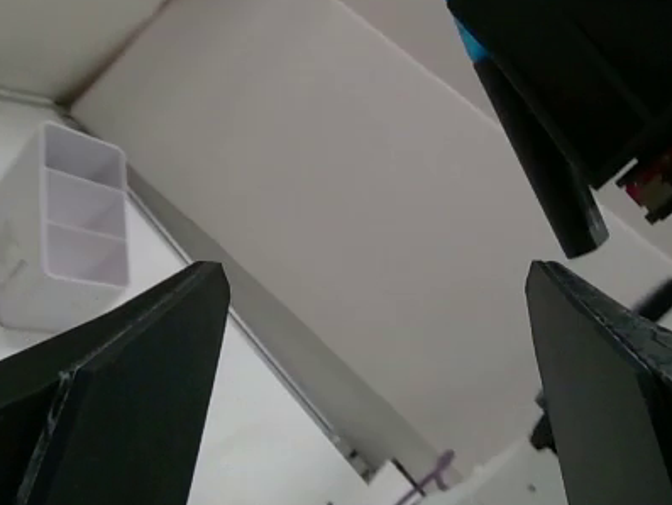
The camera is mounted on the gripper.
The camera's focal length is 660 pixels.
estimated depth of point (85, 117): 105.9 cm
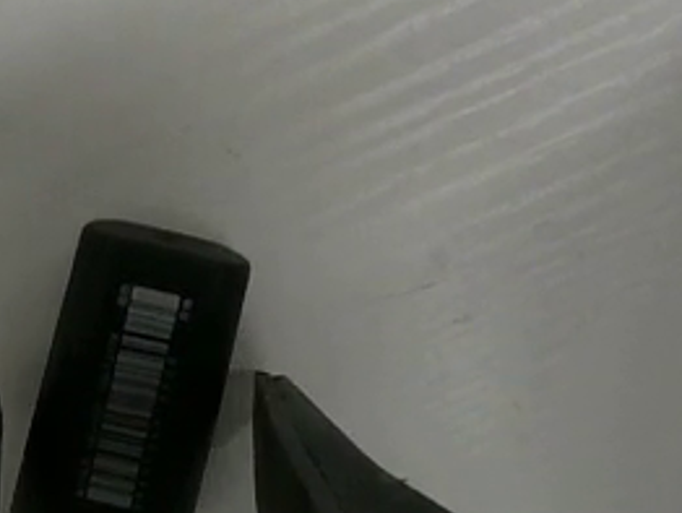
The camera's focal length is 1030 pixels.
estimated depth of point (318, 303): 15.4 cm
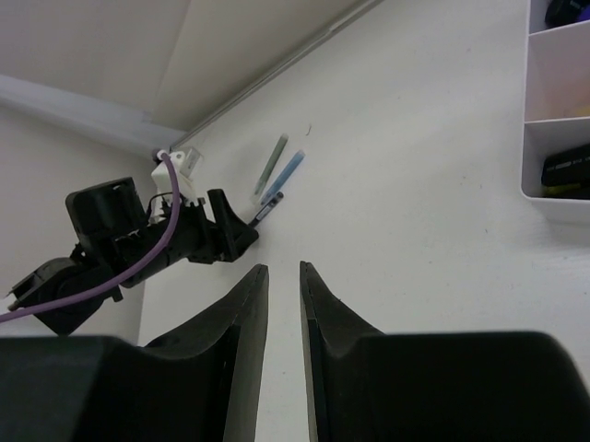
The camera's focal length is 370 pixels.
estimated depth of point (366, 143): 45.5 cm
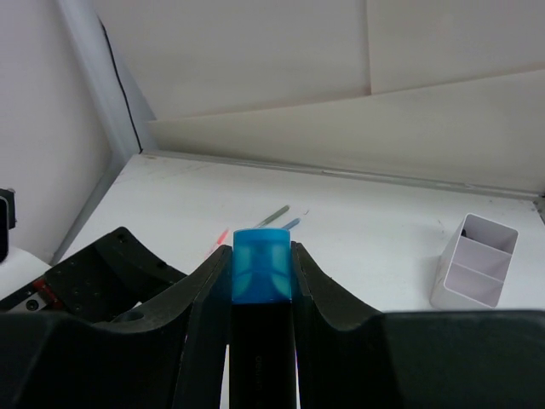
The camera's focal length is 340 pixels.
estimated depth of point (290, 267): 14.5 cm
